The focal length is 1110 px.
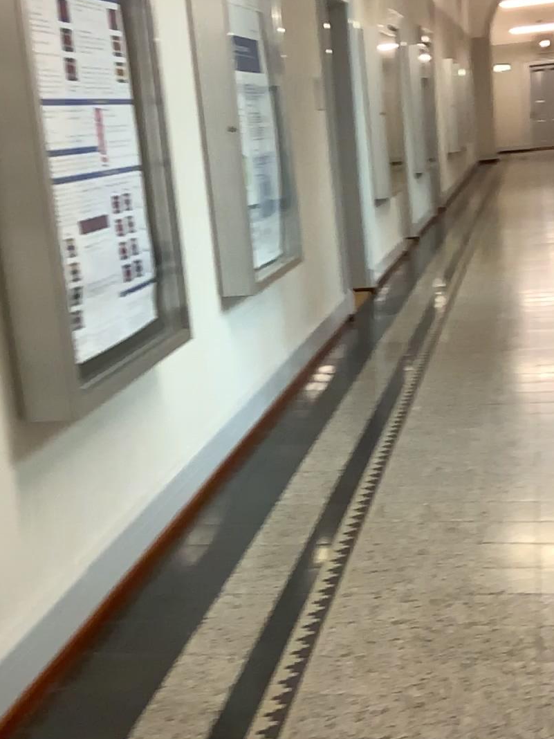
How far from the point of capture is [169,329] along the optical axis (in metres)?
4.12

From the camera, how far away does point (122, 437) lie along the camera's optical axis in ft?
12.6

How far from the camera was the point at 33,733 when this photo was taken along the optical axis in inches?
112

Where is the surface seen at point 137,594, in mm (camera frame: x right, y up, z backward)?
(-453, -728, -3640)

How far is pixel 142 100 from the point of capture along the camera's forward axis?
387 cm

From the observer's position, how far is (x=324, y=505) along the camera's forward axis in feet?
13.9

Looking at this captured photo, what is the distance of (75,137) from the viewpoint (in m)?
3.33

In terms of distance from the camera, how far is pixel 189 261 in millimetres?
4393

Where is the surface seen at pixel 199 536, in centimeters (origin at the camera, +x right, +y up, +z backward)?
(-28, -62, -412)

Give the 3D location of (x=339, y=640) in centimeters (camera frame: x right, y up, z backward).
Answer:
(18, -77, -317)

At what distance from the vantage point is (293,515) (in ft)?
13.7

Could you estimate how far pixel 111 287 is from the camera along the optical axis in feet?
11.7
